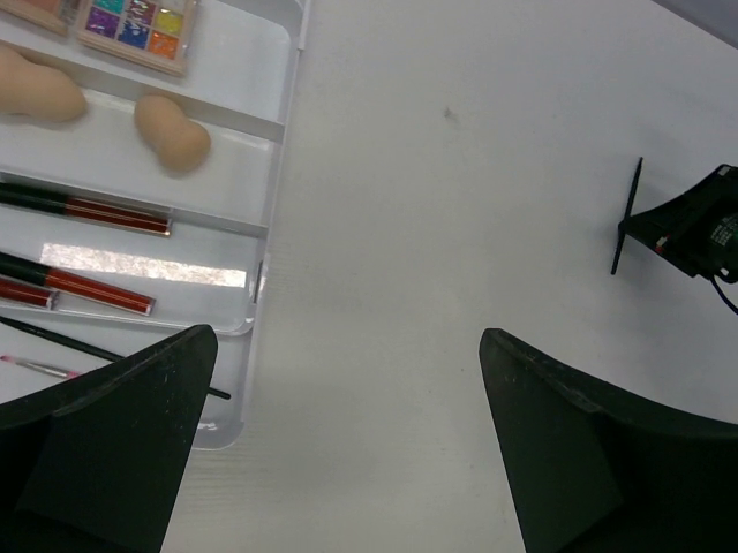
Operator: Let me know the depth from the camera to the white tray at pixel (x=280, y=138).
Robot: About 0.356m.
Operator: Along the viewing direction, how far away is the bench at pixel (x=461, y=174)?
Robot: About 0.437m.
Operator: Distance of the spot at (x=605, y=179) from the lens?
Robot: About 0.518m.
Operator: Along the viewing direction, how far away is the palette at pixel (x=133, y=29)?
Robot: About 0.309m.
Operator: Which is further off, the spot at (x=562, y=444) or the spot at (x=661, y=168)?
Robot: The spot at (x=661, y=168).
